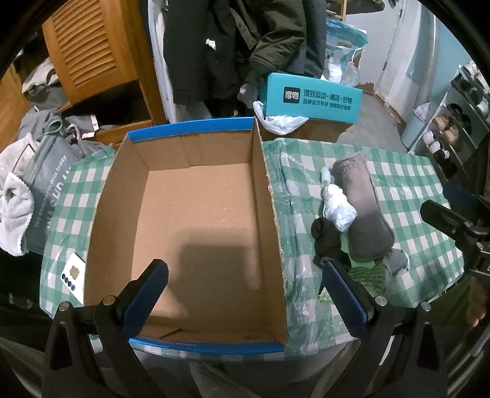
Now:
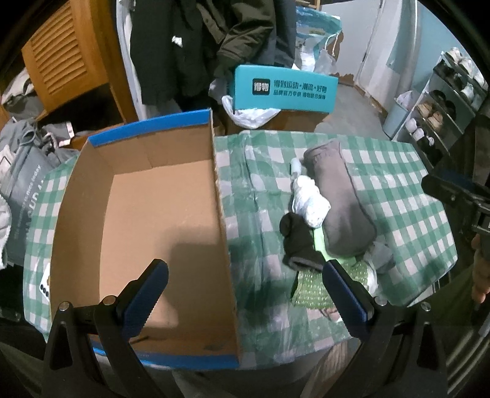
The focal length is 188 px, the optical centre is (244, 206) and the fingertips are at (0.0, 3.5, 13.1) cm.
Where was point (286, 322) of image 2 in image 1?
[314, 317]
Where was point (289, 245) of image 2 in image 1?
[320, 247]
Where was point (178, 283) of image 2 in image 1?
[215, 280]
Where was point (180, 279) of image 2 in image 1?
[218, 277]
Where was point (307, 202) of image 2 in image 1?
[337, 209]
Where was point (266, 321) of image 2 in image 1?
[296, 315]
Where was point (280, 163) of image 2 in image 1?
[311, 171]
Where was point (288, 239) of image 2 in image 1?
[320, 241]
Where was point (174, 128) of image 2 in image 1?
[218, 131]
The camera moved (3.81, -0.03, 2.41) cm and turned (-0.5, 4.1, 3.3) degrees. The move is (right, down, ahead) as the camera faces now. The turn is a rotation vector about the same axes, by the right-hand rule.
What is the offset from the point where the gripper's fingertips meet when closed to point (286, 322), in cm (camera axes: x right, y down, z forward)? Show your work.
Same point in image 1: (314, 317)
Lens distortion: too large to triangulate
Estimated depth ≈ 20.9 cm
Right of the camera ≈ 5.6 cm
Down from the camera ≈ 15.4 cm
From the fingertips = (right, down, depth) - fingertips = (5.6, 15.4, 20.9) - (0.0, 3.5, 13.1) = (5.6, 11.9, 7.8) cm
If I closed now, would that point be between the fingertips? no
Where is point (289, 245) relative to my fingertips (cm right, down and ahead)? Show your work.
Same point in image 1: (320, 247)
Lens distortion: too large to triangulate
Estimated depth ≈ 24.8 cm
Right of the camera ≈ 6.2 cm
Down from the camera ≈ 5.4 cm
From the fingertips = (right, down, depth) - fingertips = (6.2, 5.4, 24.8) - (0.0, 3.5, 13.1) = (6.2, 1.9, 11.7) cm
If I closed now, would that point be between the fingertips? no
